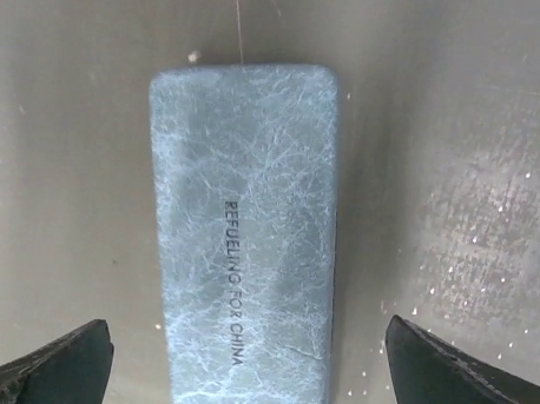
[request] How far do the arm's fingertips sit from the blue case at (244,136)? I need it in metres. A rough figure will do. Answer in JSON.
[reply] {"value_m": 0.07}
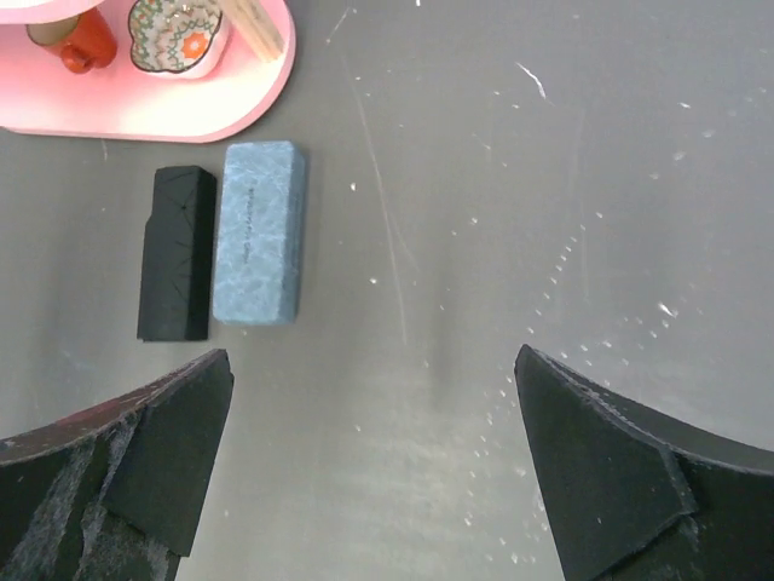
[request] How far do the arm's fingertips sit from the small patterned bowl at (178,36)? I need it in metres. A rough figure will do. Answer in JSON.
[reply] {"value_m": 0.41}
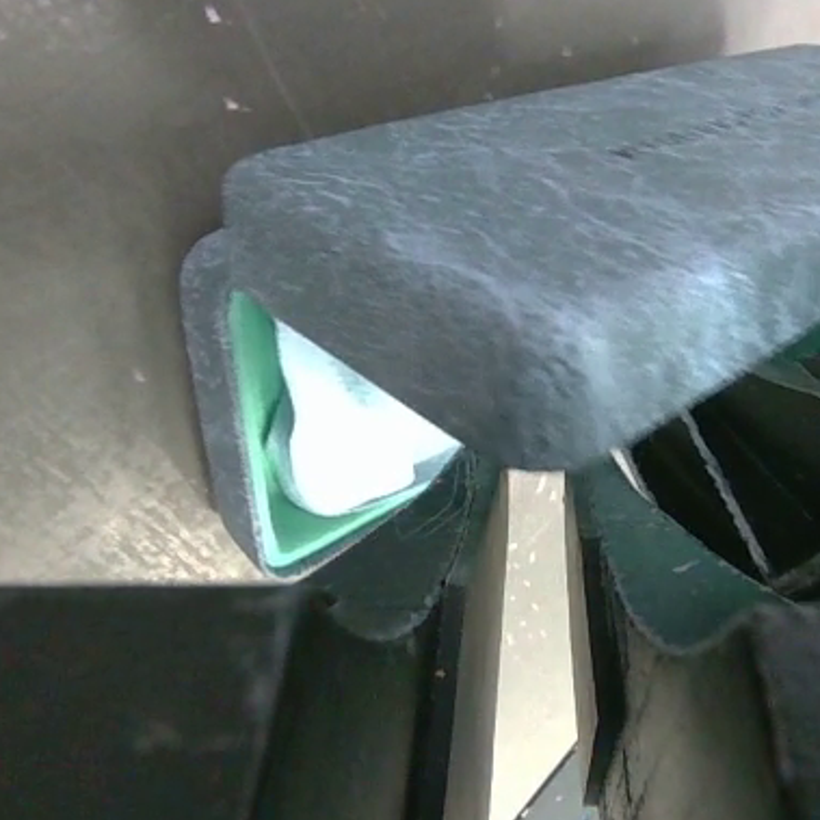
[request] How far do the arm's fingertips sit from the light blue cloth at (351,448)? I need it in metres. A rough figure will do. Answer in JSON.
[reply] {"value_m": 0.04}
